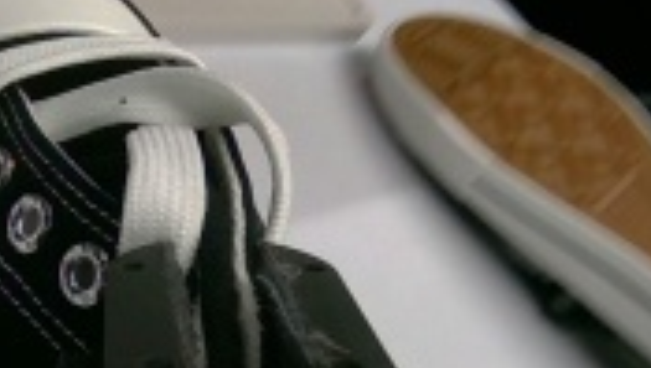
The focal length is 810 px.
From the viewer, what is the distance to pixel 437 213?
37.8 centimetres

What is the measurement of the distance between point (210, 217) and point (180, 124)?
0.029m

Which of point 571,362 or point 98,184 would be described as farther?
point 571,362

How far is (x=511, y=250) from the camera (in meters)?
0.381

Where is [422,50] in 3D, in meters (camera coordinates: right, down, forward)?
(0.042, -0.062, 0.405)

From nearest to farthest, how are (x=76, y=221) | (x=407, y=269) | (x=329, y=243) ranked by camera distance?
(x=76, y=221) < (x=329, y=243) < (x=407, y=269)

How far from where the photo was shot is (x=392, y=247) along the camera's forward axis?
1.097 feet

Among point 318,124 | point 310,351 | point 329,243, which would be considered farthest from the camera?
point 318,124

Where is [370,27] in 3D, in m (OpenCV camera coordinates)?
(0.022, -0.086, 0.472)

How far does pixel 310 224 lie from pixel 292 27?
4.82 inches

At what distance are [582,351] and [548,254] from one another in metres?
0.052

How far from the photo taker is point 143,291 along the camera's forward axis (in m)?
0.093

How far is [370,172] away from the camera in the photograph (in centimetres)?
36.3

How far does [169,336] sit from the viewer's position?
3.31 inches

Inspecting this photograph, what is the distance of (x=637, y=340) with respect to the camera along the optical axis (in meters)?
0.347

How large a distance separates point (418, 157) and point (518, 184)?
5.0 centimetres

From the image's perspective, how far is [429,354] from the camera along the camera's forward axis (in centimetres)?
30.1

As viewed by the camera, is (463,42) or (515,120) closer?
(515,120)

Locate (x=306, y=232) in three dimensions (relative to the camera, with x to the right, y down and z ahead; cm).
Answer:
(-0.8, 1.8, 30.1)

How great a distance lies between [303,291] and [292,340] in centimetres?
1.1

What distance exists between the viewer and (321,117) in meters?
0.369

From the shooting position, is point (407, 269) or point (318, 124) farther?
point (318, 124)

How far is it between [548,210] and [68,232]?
25.5 centimetres
